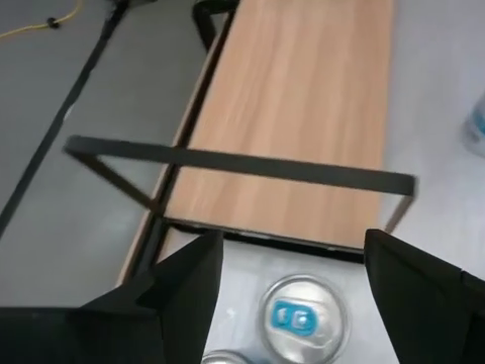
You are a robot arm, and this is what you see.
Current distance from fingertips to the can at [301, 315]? 8.3 cm.
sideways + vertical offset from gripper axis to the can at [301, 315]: 1.1 cm right; 7.0 cm down.
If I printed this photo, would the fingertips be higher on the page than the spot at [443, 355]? Yes.
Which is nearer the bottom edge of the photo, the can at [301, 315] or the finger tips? The can at [301, 315].
